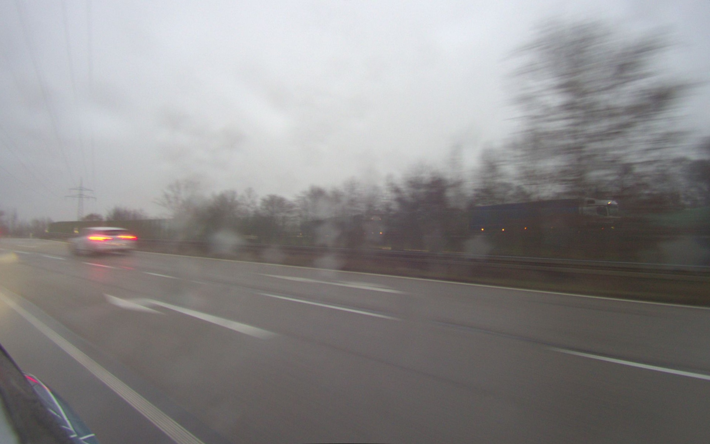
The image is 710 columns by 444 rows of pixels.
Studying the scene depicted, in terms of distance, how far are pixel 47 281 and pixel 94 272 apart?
8.40 ft

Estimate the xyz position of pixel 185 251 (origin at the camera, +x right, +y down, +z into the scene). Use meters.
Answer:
(-9.06, 1.61, 20.34)

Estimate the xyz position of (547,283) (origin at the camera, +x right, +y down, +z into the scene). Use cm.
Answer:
(458, 142, 854)

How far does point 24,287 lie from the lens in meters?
9.34

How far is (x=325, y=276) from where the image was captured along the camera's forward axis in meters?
10.7

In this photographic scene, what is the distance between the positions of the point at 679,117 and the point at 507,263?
10174mm

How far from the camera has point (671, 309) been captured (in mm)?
6645

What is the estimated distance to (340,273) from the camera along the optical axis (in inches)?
447

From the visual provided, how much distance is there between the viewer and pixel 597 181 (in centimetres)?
1307

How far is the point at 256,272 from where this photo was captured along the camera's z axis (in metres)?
11.8

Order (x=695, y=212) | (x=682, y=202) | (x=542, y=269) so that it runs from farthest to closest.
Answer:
(x=695, y=212), (x=682, y=202), (x=542, y=269)

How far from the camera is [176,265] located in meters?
14.3

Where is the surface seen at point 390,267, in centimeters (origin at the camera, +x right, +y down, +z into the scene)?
(134, 151, 1215)

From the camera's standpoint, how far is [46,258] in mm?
18731

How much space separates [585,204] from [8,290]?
58.1 feet

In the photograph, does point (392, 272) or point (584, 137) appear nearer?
point (392, 272)

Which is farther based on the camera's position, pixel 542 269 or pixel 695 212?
pixel 695 212

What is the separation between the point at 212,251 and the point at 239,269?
7.92 meters

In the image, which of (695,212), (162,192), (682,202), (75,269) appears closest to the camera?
(682,202)

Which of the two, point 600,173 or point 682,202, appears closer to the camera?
point 682,202

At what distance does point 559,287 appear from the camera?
812cm

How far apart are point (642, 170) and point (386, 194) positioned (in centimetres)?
3498

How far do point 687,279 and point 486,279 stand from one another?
3941 millimetres
